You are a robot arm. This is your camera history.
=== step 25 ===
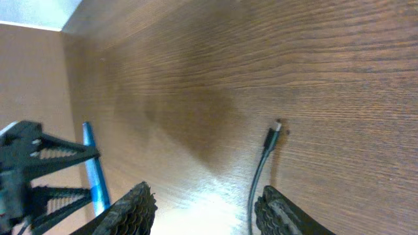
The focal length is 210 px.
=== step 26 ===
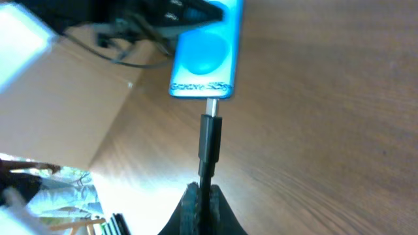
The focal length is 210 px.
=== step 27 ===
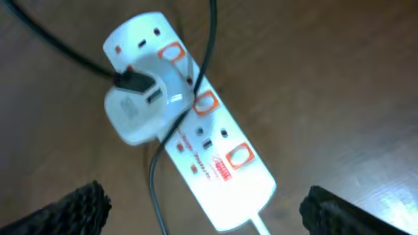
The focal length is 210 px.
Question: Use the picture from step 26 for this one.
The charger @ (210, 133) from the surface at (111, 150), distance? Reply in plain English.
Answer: The straight-line distance between the charger @ (210, 133) and the surface at (111, 150) is 31.3 inches.

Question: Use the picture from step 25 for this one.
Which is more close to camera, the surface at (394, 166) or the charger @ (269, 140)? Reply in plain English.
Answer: Between the surface at (394, 166) and the charger @ (269, 140), the one that comes first in depth is the surface at (394, 166).

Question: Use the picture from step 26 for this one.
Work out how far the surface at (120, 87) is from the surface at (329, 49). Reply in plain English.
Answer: As the crow flies, the surface at (120, 87) to the surface at (329, 49) is 28.8 inches.

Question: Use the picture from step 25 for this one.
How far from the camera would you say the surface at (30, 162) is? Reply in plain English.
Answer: The distance from the camera to the surface at (30, 162) is 8.2 inches.

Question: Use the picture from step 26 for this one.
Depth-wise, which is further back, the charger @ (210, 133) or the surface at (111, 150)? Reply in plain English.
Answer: Given the charger @ (210, 133) and the surface at (111, 150), the farther one from the lens is the surface at (111, 150).

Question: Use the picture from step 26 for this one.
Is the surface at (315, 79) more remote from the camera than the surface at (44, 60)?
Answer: No

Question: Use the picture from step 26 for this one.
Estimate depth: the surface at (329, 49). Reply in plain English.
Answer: The depth of the surface at (329, 49) is 14.7 inches.

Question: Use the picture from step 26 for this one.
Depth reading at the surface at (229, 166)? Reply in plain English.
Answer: The z-distance from the camera to the surface at (229, 166) is 16.6 inches.

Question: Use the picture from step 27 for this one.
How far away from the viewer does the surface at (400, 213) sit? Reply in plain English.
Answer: The surface at (400, 213) appears at a camera distance of 7.2 inches.

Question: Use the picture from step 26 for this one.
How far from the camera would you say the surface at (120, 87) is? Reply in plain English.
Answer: The camera is separated from the surface at (120, 87) by 33.2 inches.

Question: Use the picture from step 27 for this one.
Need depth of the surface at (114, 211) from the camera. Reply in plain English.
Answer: The surface at (114, 211) sits 9.2 inches from the camera.

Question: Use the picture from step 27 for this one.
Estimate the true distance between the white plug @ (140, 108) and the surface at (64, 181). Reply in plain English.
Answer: The segment joining the white plug @ (140, 108) and the surface at (64, 181) has a length of 6.5 inches.

